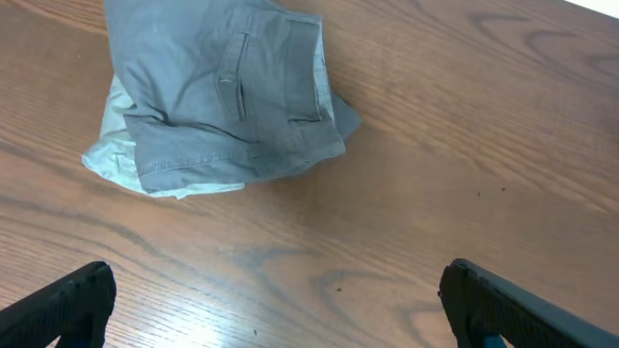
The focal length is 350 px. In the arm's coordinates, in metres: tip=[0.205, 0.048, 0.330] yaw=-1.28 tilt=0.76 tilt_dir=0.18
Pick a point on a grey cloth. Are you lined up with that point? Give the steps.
Grey cloth: at (218, 63)
Going straight down, the gripper lands at: (247, 265)
Gap right in the image: about -0.046 m
Gap up in the image: about 0.234 m
Image right, in the arm's axes = (cos(yaw), sin(yaw)) = (cos(-1.28), sin(-1.28)) = (0.287, -0.958)
Image up, in the arm's axes = (-sin(yaw), cos(yaw)) = (0.958, 0.287)
Move = gap right * image right + gap up * image up = -0.046 * (0.287, -0.958) + 0.234 * (0.958, 0.287) = (0.211, 0.111) m
Goal = tip + move = (0.205, 0.048) + (0.211, 0.111) = (0.416, 0.159) m
Length of the move = sqrt(0.211^2 + 0.111^2) = 0.238 m
Lined up (within 0.02 m)? 0.238 >= 0.02, so no
